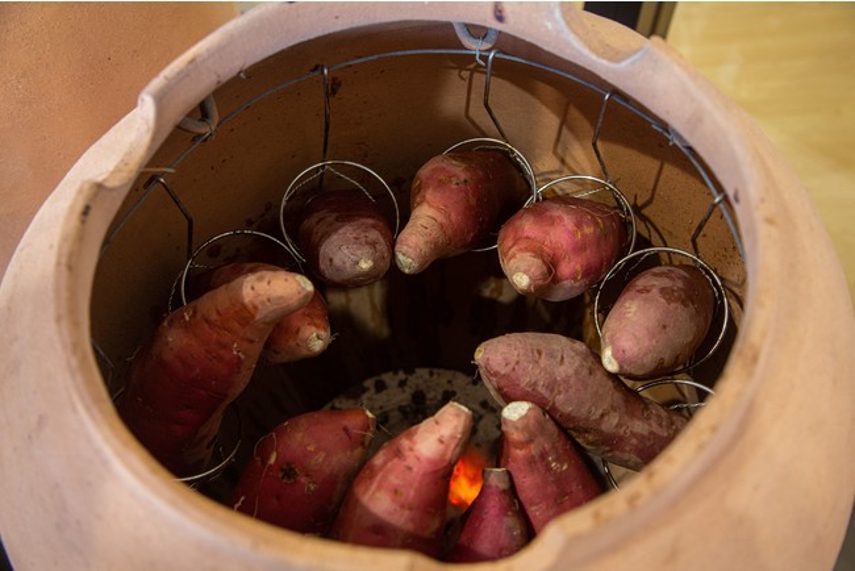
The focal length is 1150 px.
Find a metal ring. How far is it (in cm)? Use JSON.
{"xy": [697, 263], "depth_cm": 80.1}
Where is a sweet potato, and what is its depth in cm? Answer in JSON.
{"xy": [578, 396], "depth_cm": 72.9}
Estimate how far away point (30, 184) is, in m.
0.82
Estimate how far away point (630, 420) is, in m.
0.74
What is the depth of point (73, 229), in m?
0.59
